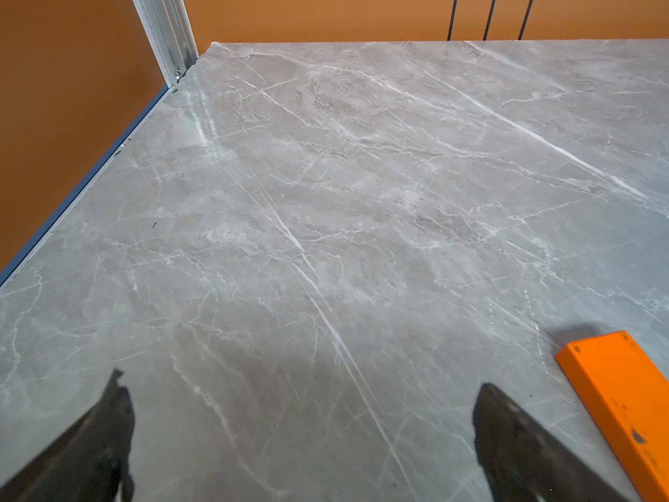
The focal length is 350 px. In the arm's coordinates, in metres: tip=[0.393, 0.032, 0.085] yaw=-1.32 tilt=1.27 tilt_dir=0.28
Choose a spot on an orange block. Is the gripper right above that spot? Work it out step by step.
Orange block: pixel (651, 425)
Spot straight below the gripper: (321, 469)
Gap right in the image ≈ 0.126 m
Gap up in the image ≈ 0.007 m
Image right, in the arm's axes = (cos(yaw), sin(yaw)) = (cos(-1.32), sin(-1.32)) = (0.248, -0.969)
Image up, in the arm's axes = (-sin(yaw), cos(yaw)) = (0.969, 0.248)
Move = gap right × image right + gap up × image up = 0.126 × (0.248, -0.969) + 0.007 × (0.969, 0.248) = (0.038, -0.120) m
Goal = tip + move = (0.393, 0.032) + (0.038, -0.120) = (0.431, -0.088) m
Length of the move = √(0.038² + (-0.120)²) = 0.126 m
Lined up (within 0.02 m)? 0.126 ≥ 0.02, so no
